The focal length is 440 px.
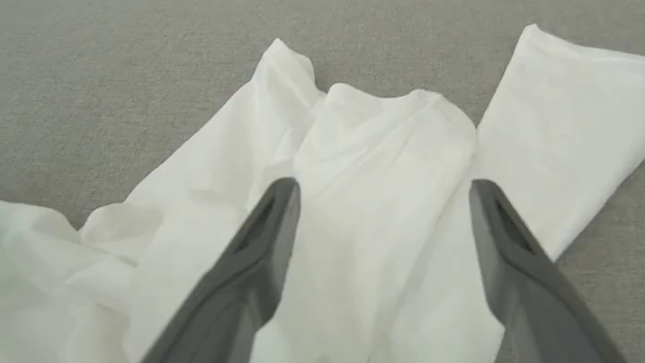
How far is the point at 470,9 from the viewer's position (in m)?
0.360

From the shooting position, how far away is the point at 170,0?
0.419 metres

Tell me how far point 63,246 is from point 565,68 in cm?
33.0

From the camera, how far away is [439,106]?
0.258m

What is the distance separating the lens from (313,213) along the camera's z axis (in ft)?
0.760

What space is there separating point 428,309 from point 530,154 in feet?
0.380

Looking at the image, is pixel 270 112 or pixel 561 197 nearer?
pixel 561 197

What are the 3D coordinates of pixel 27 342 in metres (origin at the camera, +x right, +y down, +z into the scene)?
(-0.143, 0.078, 0.242)

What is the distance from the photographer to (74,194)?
28.6 cm

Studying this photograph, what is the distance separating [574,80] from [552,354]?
28.0cm

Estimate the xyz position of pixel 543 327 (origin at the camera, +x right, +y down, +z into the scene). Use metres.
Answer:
(0.035, 0.023, 0.068)

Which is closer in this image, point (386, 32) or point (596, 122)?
point (596, 122)

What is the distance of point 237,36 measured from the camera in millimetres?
364

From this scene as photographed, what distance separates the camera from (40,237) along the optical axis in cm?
25.9

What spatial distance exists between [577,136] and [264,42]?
0.789 ft

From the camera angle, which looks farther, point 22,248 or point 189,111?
point 189,111

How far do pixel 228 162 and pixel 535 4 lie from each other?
29.3 centimetres

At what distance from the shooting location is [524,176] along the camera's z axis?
24.5 centimetres

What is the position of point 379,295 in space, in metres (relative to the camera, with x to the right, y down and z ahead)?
(0.026, 0.051, 0.205)

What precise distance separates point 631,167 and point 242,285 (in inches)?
9.90

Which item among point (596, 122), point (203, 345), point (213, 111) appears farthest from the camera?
point (213, 111)

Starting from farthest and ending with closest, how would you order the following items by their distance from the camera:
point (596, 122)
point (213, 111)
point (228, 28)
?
1. point (228, 28)
2. point (213, 111)
3. point (596, 122)

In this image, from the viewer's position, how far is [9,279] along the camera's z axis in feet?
0.855
